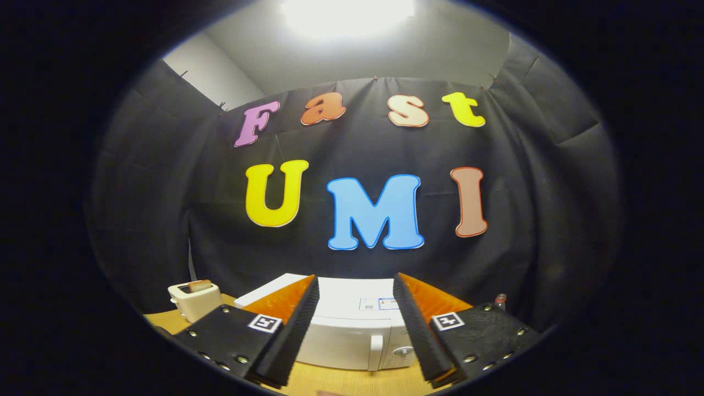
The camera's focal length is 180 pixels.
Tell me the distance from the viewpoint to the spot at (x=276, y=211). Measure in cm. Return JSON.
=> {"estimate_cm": 63.7}
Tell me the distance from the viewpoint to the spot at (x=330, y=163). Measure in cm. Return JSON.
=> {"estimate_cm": 64.8}
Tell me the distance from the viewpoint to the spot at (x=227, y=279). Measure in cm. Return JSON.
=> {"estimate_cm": 61.5}
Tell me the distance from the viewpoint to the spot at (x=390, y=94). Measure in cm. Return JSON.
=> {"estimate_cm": 69.6}
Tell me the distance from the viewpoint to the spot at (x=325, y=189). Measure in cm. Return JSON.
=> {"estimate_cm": 63.0}
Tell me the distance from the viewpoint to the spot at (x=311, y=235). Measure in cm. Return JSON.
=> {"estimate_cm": 60.9}
